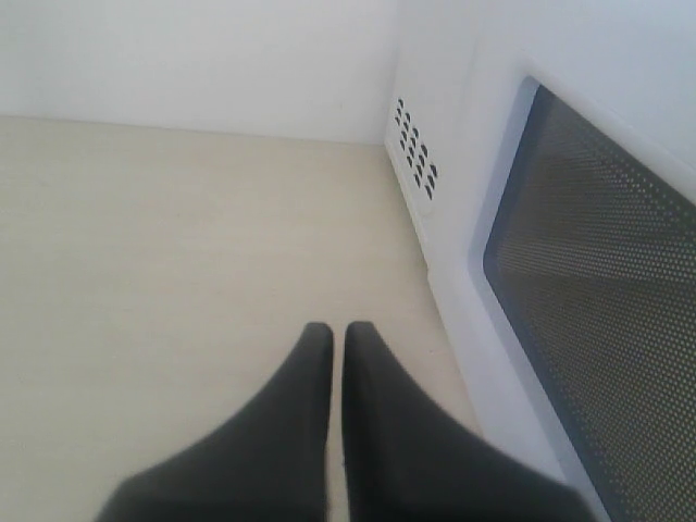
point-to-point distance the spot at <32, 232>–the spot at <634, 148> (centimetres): 43.9
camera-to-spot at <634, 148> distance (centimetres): 20.2
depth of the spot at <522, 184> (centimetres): 29.9
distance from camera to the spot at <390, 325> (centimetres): 40.2
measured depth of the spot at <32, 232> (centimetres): 44.4
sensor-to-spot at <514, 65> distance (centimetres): 31.3
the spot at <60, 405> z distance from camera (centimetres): 31.2
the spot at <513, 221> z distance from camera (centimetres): 30.8
